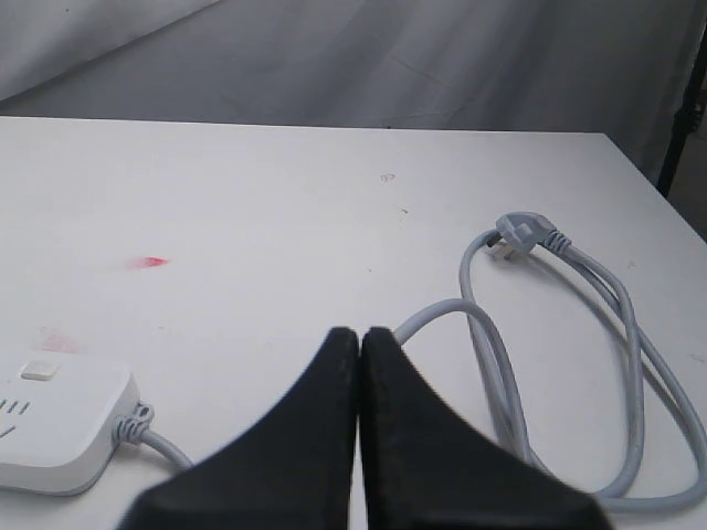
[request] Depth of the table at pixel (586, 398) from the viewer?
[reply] About 340 mm from the camera.
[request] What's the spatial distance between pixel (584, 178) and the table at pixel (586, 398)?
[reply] 316 mm or so.
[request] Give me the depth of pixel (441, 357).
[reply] It's roughly 365 mm from the lens.
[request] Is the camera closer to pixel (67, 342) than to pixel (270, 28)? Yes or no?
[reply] yes
